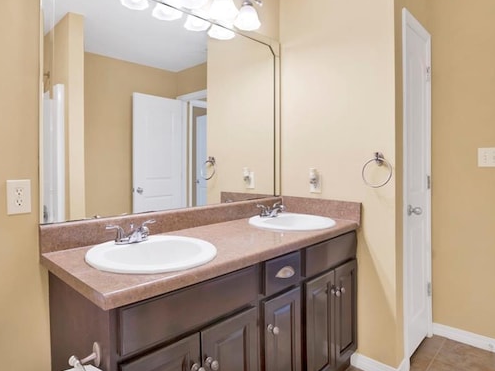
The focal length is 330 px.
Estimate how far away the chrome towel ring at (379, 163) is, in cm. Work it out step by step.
Endpoints: (388, 161), (366, 185)
True span ≈ 17.7 cm
Span in pixels = √((388 − 366)² + (185 − 161)²) = 33 px
Distance = focal length × true span ÷ span in pixels = 330 × 17.7 ÷ 33 = 177.0 cm
